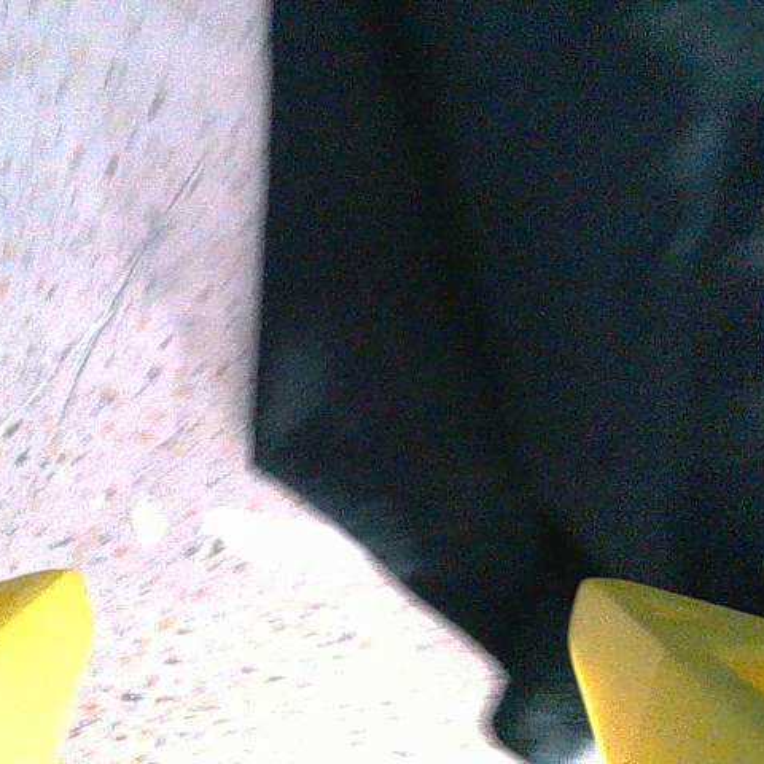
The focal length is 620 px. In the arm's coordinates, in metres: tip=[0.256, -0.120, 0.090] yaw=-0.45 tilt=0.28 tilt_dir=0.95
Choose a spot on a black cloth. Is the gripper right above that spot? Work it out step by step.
Black cloth: at (545, 333)
Spot straight below the gripper: (316, 453)
Offset right in the picture ≈ 0.058 m
Offset up in the picture ≈ 0.034 m
Picture right, in the arm's axes = (cos(yaw), sin(yaw)) = (cos(-0.45), sin(-0.45)) = (0.900, -0.435)
Picture up, in the arm's axes = (-sin(yaw), cos(yaw)) = (0.435, 0.900)
Move = offset right · picture right + offset up · picture up = 0.058 · (0.900, -0.435) + 0.034 · (0.435, 0.900) = (0.067, 0.005) m
Target = tip + move = (0.256, -0.120) + (0.067, 0.005) = (0.323, -0.115) m
Distance to move = √(0.067² + 0.005²) = 0.067 m
Lined up (within 0.02 m)? 0.067 ≥ 0.02, so no
